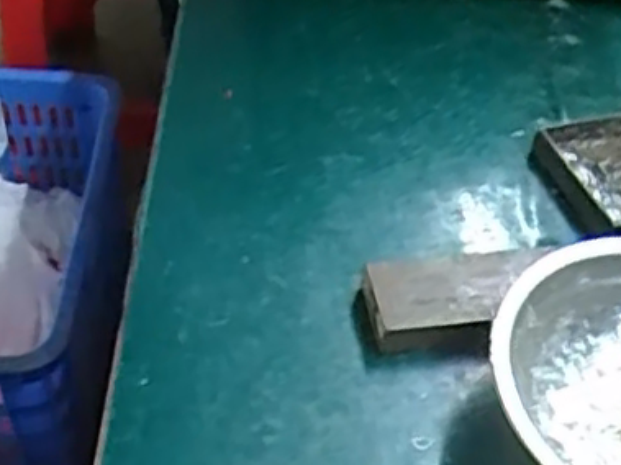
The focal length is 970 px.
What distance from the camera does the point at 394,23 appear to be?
1.721 ft

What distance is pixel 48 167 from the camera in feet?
3.81

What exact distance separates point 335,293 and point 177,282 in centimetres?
6.4

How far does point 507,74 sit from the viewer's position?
0.50 metres

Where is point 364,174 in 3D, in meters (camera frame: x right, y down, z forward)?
(0.025, -0.027, 0.447)

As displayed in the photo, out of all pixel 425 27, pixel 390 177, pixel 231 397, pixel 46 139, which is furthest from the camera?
pixel 46 139

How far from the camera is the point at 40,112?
106.4 cm

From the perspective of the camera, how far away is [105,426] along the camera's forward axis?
1.138 feet

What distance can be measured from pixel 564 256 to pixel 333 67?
174 mm

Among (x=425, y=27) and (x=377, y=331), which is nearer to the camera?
(x=377, y=331)

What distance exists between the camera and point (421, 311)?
0.38 metres

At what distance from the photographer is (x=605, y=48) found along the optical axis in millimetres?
534

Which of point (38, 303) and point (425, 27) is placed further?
point (38, 303)

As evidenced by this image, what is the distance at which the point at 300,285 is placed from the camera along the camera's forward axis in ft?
1.30

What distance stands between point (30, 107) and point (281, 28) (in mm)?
614

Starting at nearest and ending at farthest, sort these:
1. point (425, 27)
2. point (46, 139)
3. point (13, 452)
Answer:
point (425, 27) → point (13, 452) → point (46, 139)

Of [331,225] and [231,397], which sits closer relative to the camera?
[231,397]

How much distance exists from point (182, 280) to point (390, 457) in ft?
0.37

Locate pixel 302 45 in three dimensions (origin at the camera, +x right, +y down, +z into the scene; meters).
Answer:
(-0.004, -0.098, 0.505)

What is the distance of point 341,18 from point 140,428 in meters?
0.27

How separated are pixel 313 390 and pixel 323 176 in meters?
0.12

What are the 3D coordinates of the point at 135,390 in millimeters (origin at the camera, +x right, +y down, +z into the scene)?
(-65, 58, 358)

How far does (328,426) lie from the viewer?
1.166 feet
